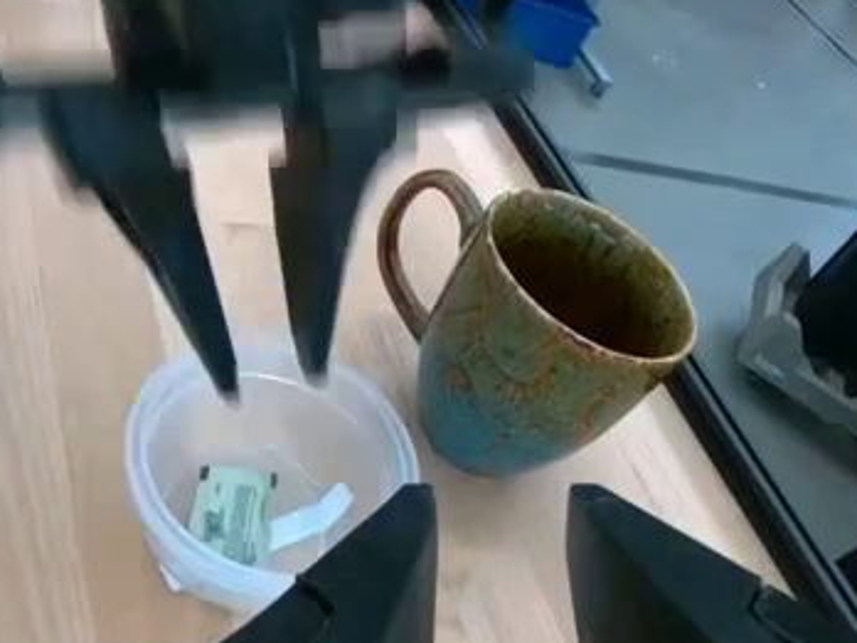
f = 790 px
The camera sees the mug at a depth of 29.0cm.
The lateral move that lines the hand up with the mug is 3.6cm to the right.
